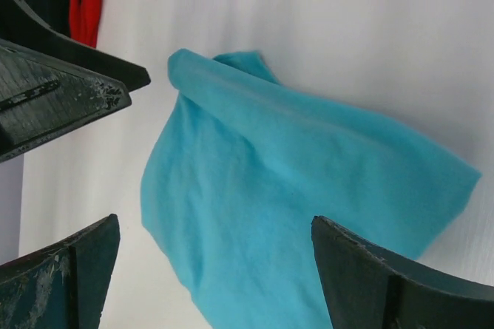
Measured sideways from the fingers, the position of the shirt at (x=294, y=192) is 2.2 in to the right.
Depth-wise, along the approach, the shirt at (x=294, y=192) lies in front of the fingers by 2.6 in.
